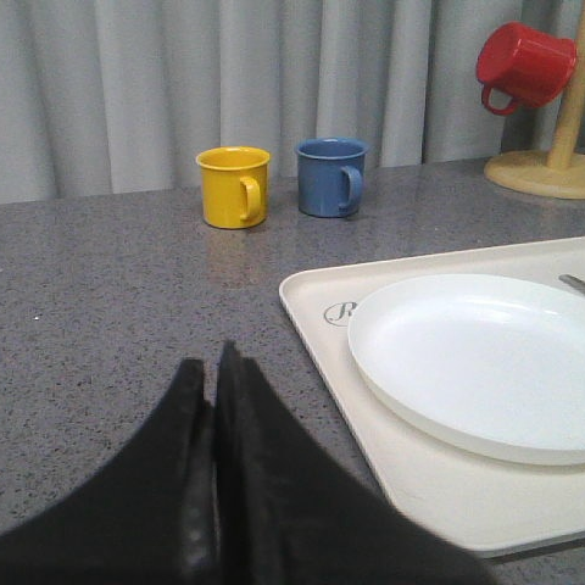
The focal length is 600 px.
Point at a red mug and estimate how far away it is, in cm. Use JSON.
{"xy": [525, 63], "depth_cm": 61.6}
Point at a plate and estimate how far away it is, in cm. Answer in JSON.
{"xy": [490, 362], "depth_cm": 38.8}
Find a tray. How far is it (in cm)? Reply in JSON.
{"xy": [492, 506], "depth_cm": 29.0}
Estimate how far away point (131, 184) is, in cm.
72.9
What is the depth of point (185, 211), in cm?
67.0
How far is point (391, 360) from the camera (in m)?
0.39
